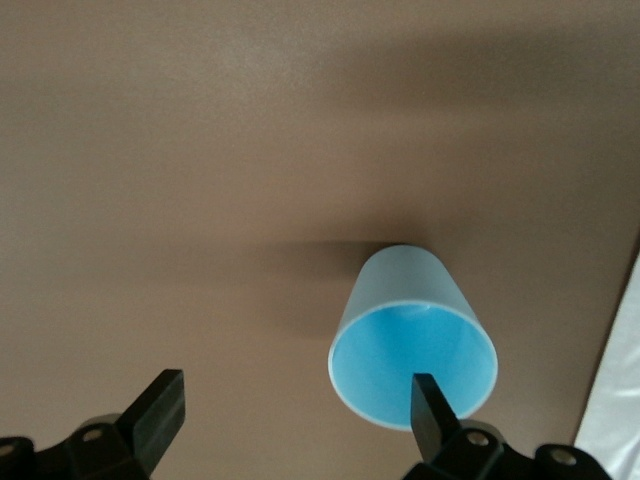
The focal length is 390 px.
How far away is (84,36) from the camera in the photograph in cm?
21.9

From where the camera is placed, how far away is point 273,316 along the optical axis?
0.917 ft

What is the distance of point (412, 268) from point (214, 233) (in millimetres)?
132

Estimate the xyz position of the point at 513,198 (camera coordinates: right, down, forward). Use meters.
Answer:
(0.110, -0.026, 0.223)

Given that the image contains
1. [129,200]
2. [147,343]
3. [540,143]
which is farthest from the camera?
[147,343]

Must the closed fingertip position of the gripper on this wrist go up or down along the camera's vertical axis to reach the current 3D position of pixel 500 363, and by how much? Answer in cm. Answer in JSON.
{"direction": "down", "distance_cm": 2.1}

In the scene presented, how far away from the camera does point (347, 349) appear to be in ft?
0.705

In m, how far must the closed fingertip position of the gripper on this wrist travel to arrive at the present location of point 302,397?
0.156

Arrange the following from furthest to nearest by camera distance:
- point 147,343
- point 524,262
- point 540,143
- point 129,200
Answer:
point 147,343 > point 129,200 > point 524,262 > point 540,143

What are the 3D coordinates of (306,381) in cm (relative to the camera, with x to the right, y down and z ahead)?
(-1.3, 10.7, 30.1)

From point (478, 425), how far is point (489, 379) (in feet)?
0.254

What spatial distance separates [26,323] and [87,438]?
28.0cm

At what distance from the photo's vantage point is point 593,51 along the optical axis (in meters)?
0.189

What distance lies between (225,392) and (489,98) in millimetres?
284

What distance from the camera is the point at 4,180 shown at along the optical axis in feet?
0.866

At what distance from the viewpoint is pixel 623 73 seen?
0.628ft

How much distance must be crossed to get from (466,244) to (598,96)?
0.101 meters

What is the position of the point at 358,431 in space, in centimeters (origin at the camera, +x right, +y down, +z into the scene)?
(2.9, 15.3, 31.5)

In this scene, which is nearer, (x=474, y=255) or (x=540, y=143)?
(x=540, y=143)

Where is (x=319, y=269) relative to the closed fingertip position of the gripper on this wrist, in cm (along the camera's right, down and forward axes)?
(0.8, -4.5, 9.5)

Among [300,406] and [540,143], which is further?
[300,406]

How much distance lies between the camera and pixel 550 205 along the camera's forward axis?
22.2 cm

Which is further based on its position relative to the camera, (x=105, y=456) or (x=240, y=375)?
(x=240, y=375)

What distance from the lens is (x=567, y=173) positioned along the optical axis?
0.700ft

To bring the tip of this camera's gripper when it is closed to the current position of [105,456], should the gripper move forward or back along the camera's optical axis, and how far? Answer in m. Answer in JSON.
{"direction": "back", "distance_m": 0.070}

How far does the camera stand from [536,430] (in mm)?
289

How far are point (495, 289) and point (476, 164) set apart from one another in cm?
8.3
